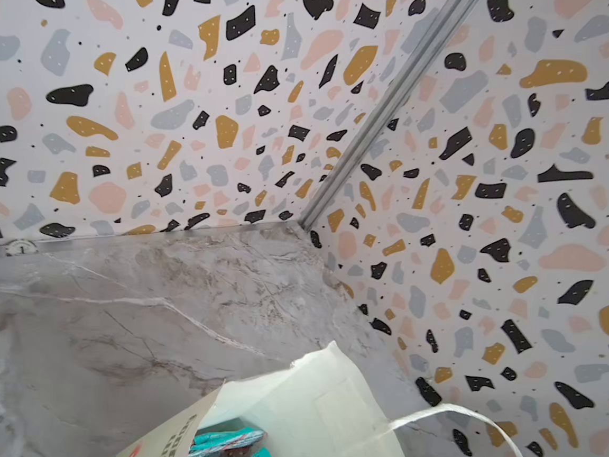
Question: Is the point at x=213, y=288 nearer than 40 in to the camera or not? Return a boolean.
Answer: True

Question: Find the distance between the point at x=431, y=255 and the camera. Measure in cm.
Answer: 75.2 cm

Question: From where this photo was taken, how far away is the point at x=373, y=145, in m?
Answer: 0.814 m

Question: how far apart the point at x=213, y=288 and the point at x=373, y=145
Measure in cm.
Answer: 45.0 cm

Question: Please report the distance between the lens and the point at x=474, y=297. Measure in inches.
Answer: 27.9 in

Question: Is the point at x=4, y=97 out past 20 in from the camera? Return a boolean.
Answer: False

